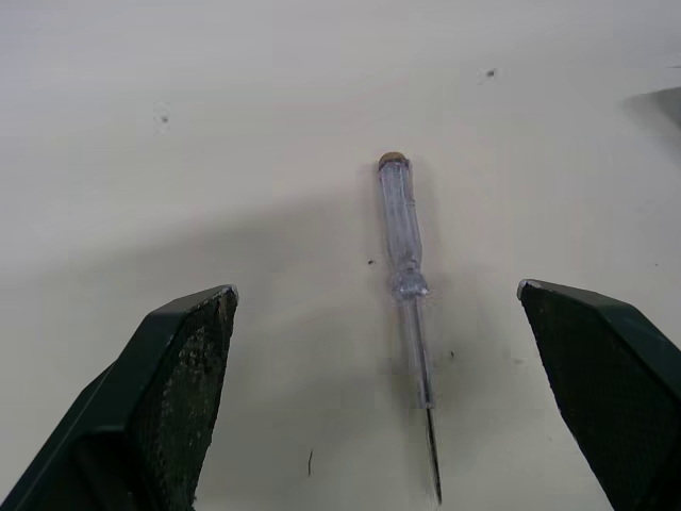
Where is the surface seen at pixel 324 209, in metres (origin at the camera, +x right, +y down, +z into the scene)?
(-0.008, -0.020, 0.178)

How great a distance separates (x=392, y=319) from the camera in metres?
0.147

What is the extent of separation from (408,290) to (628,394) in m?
0.087

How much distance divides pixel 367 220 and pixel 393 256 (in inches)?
0.83

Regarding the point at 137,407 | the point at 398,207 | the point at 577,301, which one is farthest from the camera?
the point at 398,207

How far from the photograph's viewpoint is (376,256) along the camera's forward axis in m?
0.164

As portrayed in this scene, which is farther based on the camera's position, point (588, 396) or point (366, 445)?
point (366, 445)

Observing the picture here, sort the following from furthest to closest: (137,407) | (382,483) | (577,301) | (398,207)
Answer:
(398,207), (382,483), (577,301), (137,407)

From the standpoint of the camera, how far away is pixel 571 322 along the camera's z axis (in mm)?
81

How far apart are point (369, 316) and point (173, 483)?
0.301ft

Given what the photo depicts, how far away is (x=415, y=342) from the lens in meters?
0.142

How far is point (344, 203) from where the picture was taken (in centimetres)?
17.9

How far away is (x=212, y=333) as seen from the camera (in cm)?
8.6

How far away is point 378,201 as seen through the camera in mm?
180

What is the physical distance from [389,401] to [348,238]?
2.59 inches

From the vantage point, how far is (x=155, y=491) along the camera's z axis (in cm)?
6.0

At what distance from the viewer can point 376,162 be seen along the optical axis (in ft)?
0.635

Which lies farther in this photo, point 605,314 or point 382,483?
point 382,483

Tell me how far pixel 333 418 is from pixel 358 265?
58mm

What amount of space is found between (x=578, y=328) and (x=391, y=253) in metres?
0.089

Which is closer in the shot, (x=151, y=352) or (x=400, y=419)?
(x=151, y=352)

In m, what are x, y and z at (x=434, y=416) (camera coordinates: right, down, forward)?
(0.028, 0.049, 0.127)

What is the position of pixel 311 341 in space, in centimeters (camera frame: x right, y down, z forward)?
(-1.1, 2.9, 14.2)
